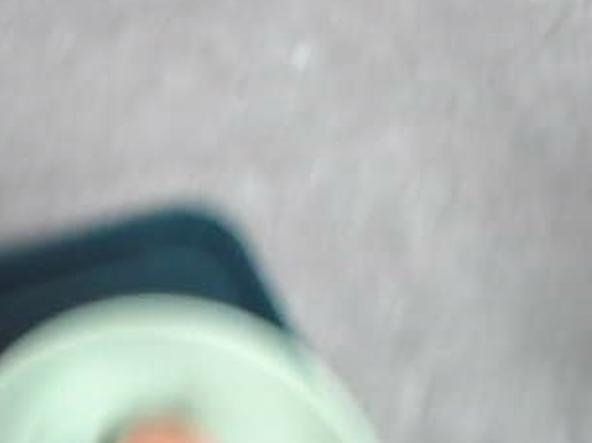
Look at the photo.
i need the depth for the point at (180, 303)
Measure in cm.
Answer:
35.1
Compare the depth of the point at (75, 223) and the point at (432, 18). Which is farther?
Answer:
point at (432, 18)
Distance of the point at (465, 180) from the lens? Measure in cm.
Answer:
43.9
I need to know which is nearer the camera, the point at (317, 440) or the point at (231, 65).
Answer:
point at (317, 440)
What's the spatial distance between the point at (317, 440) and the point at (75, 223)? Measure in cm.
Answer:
13.8
